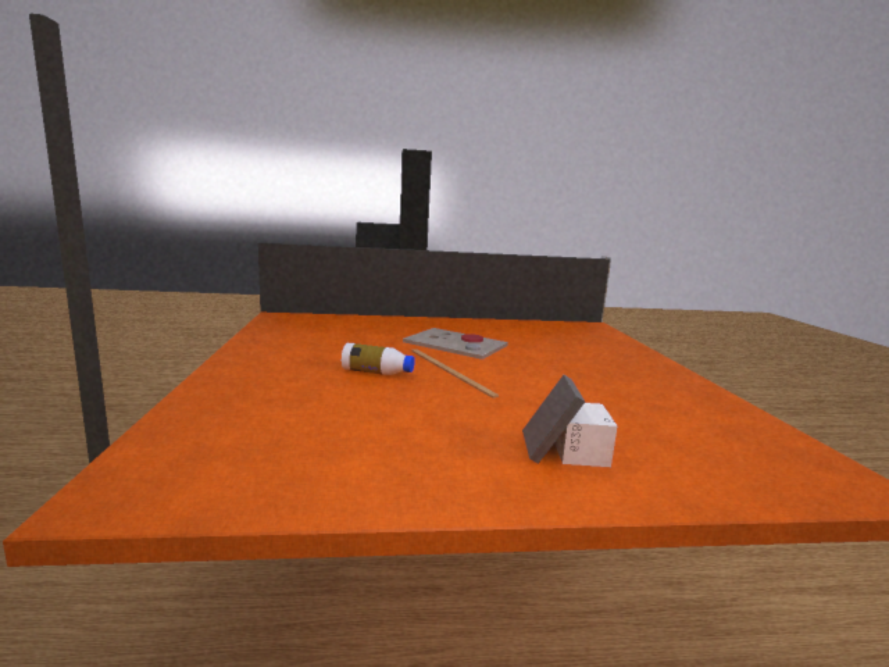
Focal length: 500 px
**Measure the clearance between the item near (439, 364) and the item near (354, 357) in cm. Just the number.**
7

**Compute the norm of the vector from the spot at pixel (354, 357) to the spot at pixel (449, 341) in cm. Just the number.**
29

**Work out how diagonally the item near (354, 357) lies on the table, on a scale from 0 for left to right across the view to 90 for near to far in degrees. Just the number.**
13

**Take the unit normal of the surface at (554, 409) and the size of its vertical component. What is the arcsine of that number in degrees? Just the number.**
29

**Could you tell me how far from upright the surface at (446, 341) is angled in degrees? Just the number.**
88

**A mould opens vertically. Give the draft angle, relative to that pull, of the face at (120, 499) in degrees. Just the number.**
90

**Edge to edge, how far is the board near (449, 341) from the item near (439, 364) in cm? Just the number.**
4

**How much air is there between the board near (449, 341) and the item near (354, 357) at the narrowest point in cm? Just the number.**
17

